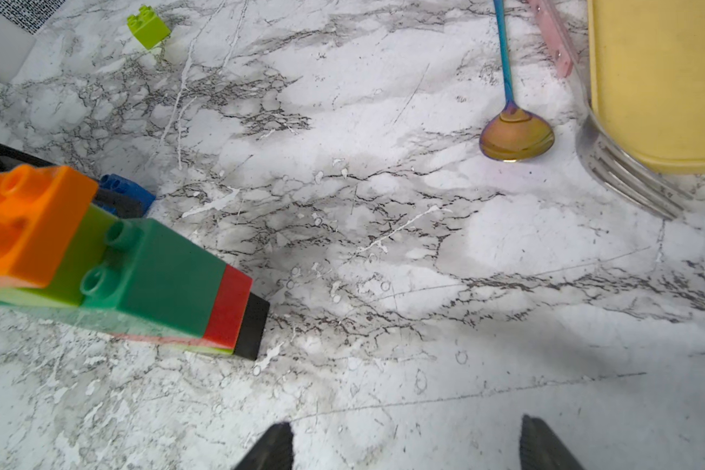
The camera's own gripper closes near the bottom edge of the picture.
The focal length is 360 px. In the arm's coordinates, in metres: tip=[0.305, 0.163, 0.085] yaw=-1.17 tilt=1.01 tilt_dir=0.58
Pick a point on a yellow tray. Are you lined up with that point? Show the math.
Yellow tray: at (684, 94)
Spot straight below the gripper: (452, 454)
Gap right in the picture ≈ 0.137 m
Gap up in the picture ≈ 0.160 m
Picture right, in the arm's axes = (cos(yaw), sin(yaw)) = (cos(-1.17), sin(-1.17)) = (0.390, -0.921)
Picture up, in the arm's axes = (-sin(yaw), cos(yaw)) = (0.921, 0.390)
Move = gap right × picture right + gap up × picture up = 0.137 × (0.390, -0.921) + 0.160 × (0.921, 0.390) = (0.201, -0.064) m
New position = tip + move = (0.305, 0.163) + (0.201, -0.064) = (0.506, 0.099) m
Length of the move = √(0.201² + (-0.064)²) = 0.211 m
Lined up (within 0.02 m)? 0.211 ≥ 0.02, so no
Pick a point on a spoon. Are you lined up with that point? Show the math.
Spoon: at (514, 137)
Spot straight below the gripper: (452, 454)
Gap right in the picture ≈ 0.046 m
Gap up in the picture ≈ 0.141 m
Picture right, in the arm's axes = (cos(yaw), sin(yaw)) = (cos(-1.17), sin(-1.17)) = (0.390, -0.921)
Picture up, in the arm's axes = (-sin(yaw), cos(yaw)) = (0.921, 0.390)
Move = gap right × picture right + gap up × picture up = 0.046 × (0.390, -0.921) + 0.141 × (0.921, 0.390) = (0.148, 0.013) m
New position = tip + move = (0.305, 0.163) + (0.148, 0.013) = (0.453, 0.176) m
Length of the move = √(0.148² + 0.013²) = 0.149 m
Lined up (within 0.02 m)? 0.149 ≥ 0.02, so no
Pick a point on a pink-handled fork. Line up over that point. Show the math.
Pink-handled fork: at (627, 172)
Spot straight below the gripper: (452, 454)
Gap right in the picture ≈ 0.096 m
Gap up in the picture ≈ 0.114 m
Picture right, in the arm's axes = (cos(yaw), sin(yaw)) = (cos(-1.17), sin(-1.17)) = (0.390, -0.921)
Picture up, in the arm's axes = (-sin(yaw), cos(yaw)) = (0.921, 0.390)
Move = gap right × picture right + gap up × picture up = 0.096 × (0.390, -0.921) + 0.114 × (0.921, 0.390) = (0.142, -0.044) m
New position = tip + move = (0.305, 0.163) + (0.142, -0.044) = (0.447, 0.119) m
Length of the move = √(0.142² + (-0.044)²) = 0.149 m
Already lined up (within 0.02 m)? 0.149 ≥ 0.02, so no
